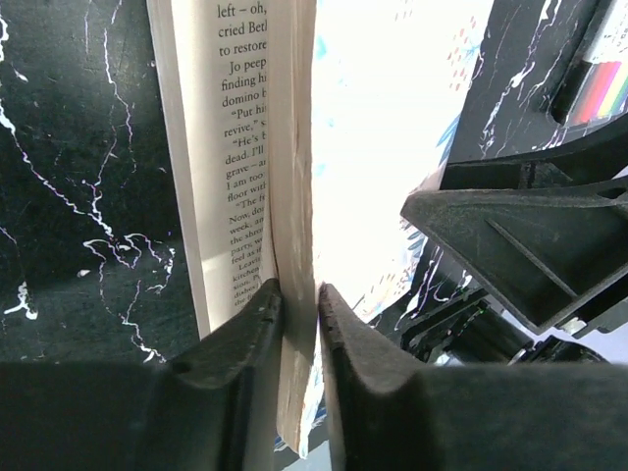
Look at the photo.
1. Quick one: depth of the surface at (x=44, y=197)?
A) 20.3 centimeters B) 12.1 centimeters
B
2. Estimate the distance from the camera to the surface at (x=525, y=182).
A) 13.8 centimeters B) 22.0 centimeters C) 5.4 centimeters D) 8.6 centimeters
B
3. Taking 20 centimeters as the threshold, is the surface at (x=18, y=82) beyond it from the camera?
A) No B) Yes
A
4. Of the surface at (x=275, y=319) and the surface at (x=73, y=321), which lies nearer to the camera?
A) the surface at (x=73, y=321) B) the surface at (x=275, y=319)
B
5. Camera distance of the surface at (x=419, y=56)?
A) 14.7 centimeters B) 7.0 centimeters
A
